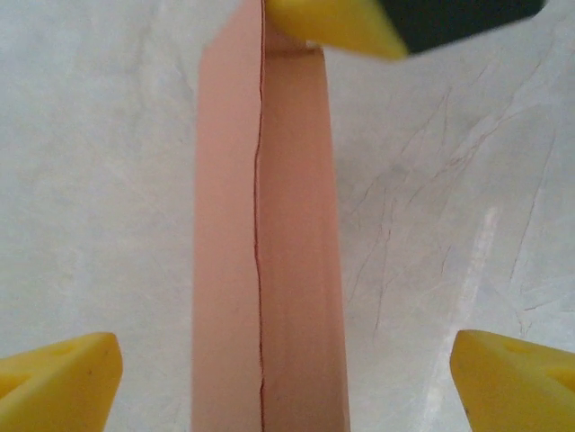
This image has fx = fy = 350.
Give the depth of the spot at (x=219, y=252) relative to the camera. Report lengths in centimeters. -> About 9.7 centimeters
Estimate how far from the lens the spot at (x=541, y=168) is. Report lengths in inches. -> About 8.4 inches
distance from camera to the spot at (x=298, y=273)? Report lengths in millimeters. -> About 103 millimeters
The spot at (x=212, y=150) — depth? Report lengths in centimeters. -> About 10.4 centimeters
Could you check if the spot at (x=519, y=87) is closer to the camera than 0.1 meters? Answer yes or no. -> No
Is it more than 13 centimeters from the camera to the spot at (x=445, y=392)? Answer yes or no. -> Yes
